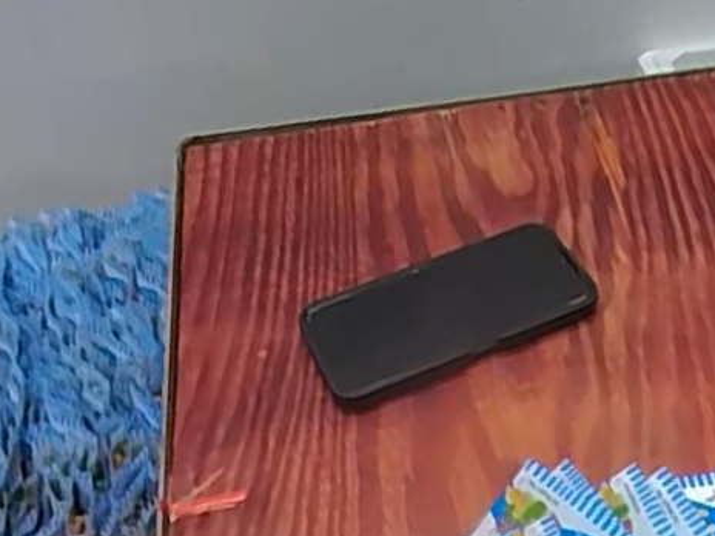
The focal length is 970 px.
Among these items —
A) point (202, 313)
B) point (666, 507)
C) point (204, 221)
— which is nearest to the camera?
point (666, 507)

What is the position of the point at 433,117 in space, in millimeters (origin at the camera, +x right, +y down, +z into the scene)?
(58, -112, 727)

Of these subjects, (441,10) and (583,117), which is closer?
(583,117)

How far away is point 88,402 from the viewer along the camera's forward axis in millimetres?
634

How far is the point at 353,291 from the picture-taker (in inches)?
23.36

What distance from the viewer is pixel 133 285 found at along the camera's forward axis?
27.64 inches

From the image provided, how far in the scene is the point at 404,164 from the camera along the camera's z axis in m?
0.687

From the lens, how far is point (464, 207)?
0.653 m

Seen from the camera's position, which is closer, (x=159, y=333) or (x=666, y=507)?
(x=666, y=507)

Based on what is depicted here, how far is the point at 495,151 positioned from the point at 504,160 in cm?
1.3

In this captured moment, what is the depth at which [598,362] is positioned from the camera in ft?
1.760

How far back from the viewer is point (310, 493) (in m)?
0.510

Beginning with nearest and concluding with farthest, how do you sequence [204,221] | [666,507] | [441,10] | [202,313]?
1. [666,507]
2. [202,313]
3. [204,221]
4. [441,10]

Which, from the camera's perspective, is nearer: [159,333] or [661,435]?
[661,435]

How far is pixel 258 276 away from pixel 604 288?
219 millimetres

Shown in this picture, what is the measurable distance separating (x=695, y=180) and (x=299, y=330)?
289 mm

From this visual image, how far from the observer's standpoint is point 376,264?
633 millimetres

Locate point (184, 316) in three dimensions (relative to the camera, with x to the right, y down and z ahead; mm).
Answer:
(-107, 31, 615)

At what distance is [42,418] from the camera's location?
635mm

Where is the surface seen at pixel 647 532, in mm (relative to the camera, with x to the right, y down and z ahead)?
(128, 117, 412)

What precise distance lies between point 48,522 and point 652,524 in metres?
0.360

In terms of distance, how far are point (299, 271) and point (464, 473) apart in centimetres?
18.8

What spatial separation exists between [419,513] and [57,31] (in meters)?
0.452
